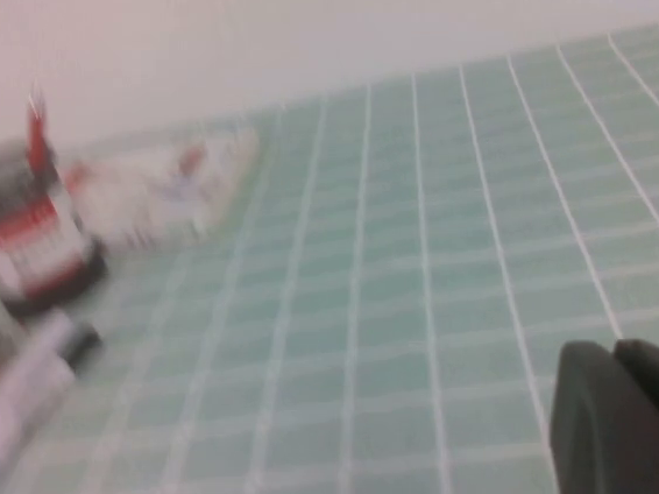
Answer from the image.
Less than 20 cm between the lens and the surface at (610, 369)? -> Yes.
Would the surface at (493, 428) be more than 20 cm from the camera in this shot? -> Yes.
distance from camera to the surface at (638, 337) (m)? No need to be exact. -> 0.35 m.
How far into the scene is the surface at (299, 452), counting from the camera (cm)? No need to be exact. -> 35 cm.
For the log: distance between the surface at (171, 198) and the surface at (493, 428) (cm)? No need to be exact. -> 38 cm.
